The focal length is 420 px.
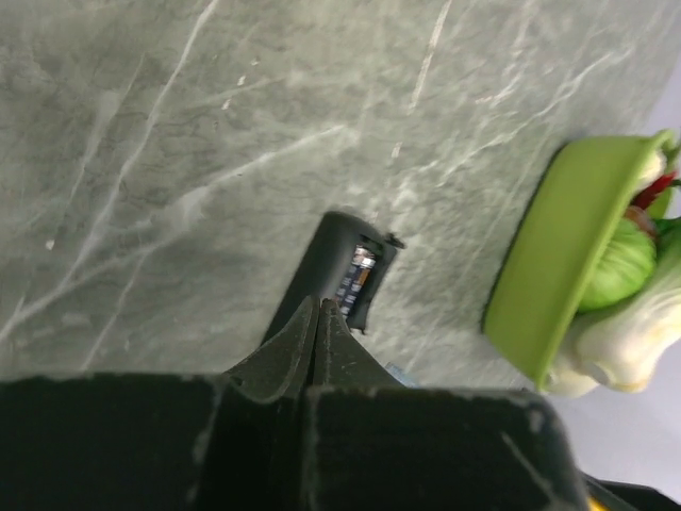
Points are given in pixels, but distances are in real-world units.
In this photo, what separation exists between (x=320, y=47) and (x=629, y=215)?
1.323ft

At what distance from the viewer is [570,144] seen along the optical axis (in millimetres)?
405

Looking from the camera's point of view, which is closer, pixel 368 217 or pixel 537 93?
pixel 368 217

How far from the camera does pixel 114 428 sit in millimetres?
32

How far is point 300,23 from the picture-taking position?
0.160 m

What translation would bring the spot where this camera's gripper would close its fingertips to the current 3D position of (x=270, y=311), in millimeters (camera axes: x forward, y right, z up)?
(61, -28, -9)

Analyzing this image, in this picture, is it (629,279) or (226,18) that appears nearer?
(226,18)

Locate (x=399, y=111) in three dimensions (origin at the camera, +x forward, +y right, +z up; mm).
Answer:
(221, 32, 78)

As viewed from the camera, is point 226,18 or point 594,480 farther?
point 594,480

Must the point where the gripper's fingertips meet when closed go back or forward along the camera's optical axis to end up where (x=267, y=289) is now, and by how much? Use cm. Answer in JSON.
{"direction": "forward", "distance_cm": 5.4}

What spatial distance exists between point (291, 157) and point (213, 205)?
4.1 cm

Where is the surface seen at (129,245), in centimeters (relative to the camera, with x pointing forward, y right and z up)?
(14.7, -7.4, 0.5)

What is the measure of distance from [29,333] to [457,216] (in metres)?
0.266

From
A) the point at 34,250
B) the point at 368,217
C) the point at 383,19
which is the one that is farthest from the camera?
the point at 368,217

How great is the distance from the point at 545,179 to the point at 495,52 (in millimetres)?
179

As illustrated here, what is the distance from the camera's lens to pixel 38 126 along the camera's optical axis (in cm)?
11.6

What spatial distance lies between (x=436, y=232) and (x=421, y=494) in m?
0.281

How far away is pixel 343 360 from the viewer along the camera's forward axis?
90 mm

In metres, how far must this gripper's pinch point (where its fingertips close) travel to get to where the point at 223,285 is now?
0.057

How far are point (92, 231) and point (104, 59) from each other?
5.4cm

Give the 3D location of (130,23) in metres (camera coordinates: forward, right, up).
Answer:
(0.121, -0.062, 0.069)

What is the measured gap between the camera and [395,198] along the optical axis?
0.248 meters

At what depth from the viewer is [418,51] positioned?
213 mm

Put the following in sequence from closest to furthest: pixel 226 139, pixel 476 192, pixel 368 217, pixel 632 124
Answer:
pixel 226 139 → pixel 368 217 → pixel 476 192 → pixel 632 124

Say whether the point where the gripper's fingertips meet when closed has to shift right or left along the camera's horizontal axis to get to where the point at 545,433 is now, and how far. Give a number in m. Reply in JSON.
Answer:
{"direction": "right", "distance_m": 0.022}

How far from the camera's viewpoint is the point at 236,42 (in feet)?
0.478

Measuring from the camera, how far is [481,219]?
34.5cm
